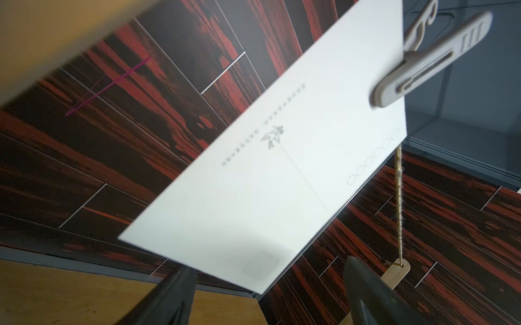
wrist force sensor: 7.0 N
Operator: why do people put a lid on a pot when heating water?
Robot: It keeps the heat in so the water boils sooner.
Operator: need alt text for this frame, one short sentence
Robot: A white card with faint printing is held by a pale clip above a dark, red-streaked wood-look surface.
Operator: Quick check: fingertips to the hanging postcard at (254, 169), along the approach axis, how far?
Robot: 1.6 cm
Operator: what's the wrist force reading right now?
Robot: 7.0 N
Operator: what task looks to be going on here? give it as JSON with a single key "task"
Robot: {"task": "clipping a card onto a string or taking it off"}
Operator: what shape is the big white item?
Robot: flat rectangle
